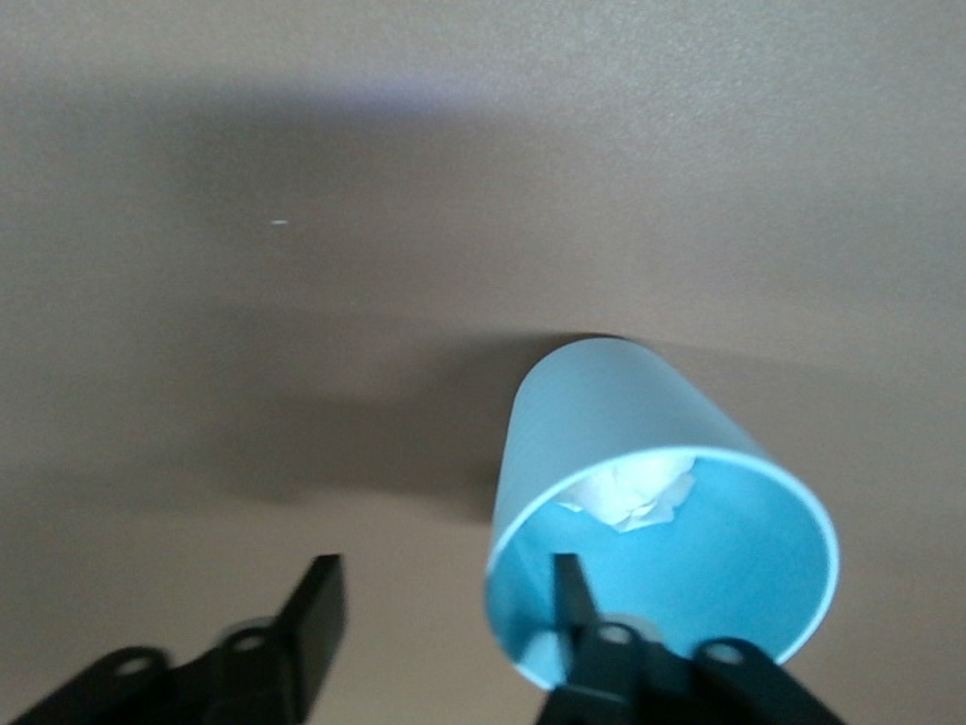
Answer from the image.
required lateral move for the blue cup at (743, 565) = Right
